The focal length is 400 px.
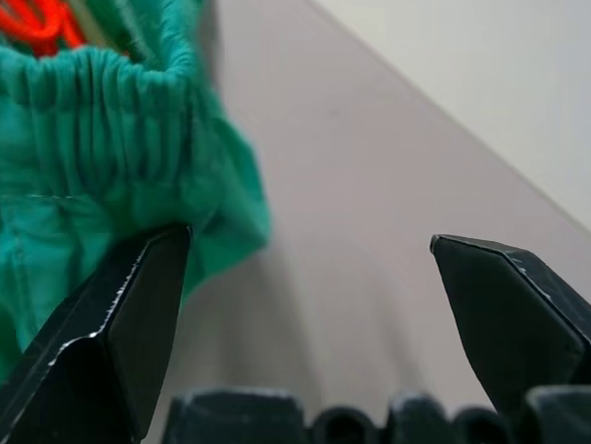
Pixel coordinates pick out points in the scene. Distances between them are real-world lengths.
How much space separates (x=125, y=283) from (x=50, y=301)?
1.02 inches

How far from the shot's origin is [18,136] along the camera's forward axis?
0.07m

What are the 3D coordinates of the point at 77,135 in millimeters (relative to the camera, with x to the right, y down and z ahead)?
(-40, -16, 71)

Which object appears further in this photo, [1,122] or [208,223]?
[208,223]

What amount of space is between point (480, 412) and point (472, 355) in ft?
0.11

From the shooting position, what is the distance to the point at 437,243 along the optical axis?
103 mm

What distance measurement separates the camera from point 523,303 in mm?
70

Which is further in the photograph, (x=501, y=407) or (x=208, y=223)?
(x=208, y=223)

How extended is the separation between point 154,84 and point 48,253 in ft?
0.13

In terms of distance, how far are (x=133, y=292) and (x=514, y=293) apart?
6.7cm

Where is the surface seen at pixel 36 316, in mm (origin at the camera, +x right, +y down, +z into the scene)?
(-53, 19, 79)

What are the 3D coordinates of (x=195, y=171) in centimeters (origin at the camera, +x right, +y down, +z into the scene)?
(-2.2, -1.1, 8.4)

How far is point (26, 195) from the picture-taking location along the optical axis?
7.4 cm

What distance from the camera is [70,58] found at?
0.07 meters

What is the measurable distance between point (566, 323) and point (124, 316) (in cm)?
6.9

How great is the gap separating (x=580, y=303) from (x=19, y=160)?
10.0 cm

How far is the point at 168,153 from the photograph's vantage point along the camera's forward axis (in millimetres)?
79

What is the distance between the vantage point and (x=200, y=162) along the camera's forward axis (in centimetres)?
8.4

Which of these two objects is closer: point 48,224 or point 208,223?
point 48,224

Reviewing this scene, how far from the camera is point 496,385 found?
7.8 cm

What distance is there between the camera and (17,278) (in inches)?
3.03
